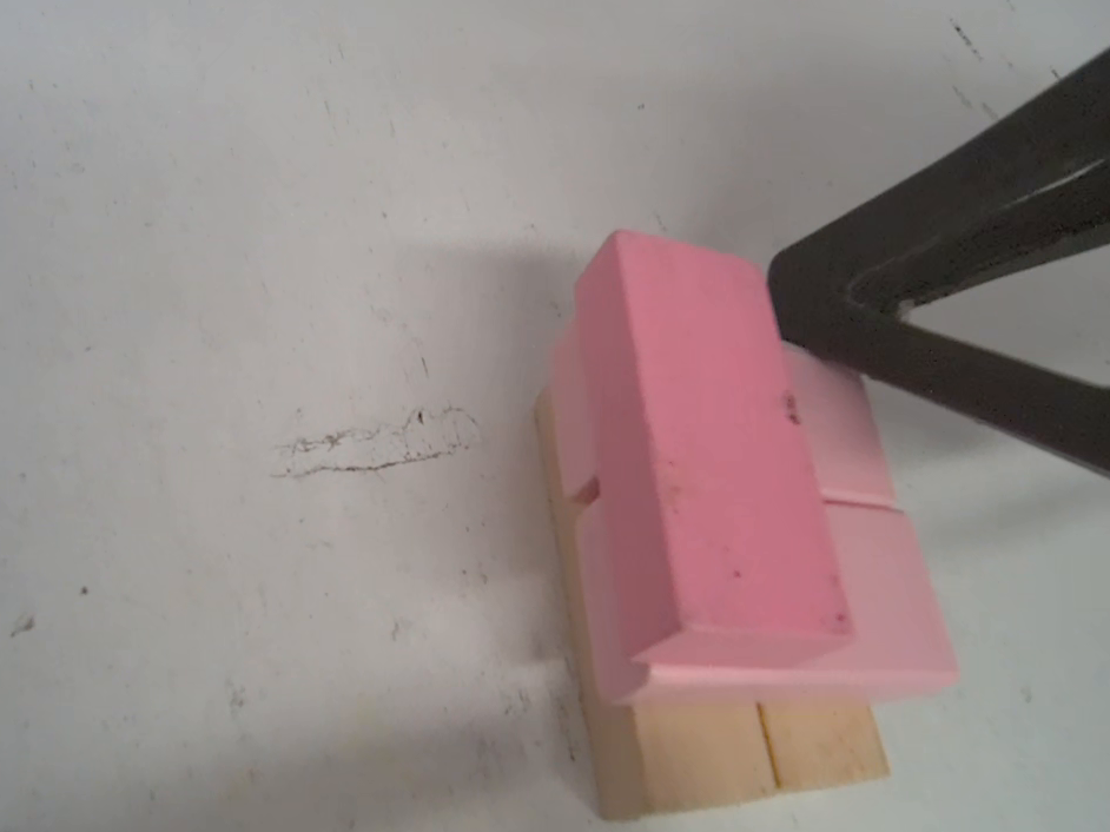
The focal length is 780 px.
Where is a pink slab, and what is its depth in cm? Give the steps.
Position in the image: (714, 553)
Edges: (698, 247), (726, 667)
Size in pixels = sqrt((726 - 698)^2 + (667 - 247)^2) = 421 px
Real size: about 6.7 cm
Depth = focal length * real size / size in pixels = 780 * 6.7 / 421 = 12.4 cm
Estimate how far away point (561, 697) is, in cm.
13.6
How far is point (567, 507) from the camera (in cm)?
14.3
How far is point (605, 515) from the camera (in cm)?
12.7
